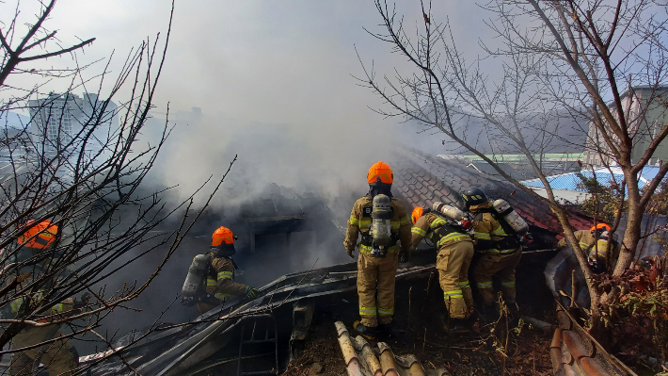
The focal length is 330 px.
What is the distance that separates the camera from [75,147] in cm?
229

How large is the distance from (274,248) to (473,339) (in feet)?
15.8

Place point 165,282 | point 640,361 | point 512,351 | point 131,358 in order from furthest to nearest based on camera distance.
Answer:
point 165,282
point 131,358
point 512,351
point 640,361

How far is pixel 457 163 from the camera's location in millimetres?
9633

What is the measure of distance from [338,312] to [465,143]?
107 inches

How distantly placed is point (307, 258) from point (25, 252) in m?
5.05

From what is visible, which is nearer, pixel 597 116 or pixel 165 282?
pixel 597 116

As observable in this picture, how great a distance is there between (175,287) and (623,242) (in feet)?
23.8

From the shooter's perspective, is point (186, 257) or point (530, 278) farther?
point (186, 257)

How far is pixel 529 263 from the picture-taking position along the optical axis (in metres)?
4.94

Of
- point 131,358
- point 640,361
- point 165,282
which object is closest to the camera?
point 640,361

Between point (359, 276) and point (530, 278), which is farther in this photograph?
point (530, 278)

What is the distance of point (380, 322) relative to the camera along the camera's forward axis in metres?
3.97

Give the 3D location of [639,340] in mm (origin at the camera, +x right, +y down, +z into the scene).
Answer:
(2691, 1343, 2879)

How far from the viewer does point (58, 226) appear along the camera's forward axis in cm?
189

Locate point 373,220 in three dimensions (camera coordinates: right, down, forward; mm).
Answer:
(458, 386, 3828)

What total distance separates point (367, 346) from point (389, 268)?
998 mm

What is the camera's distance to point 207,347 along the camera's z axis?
13.7ft

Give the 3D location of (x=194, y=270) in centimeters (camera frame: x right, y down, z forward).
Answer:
(-216, 128, 504)

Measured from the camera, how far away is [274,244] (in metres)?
7.62

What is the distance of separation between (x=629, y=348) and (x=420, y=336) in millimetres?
1963

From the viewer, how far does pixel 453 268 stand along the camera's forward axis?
12.8 ft

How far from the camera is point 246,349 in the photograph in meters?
4.42
